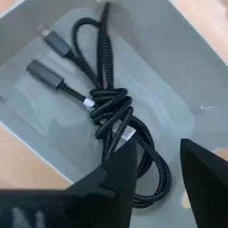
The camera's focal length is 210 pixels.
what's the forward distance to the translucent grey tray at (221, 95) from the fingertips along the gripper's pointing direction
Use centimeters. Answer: 8.5 cm
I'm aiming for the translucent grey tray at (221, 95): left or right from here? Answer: right
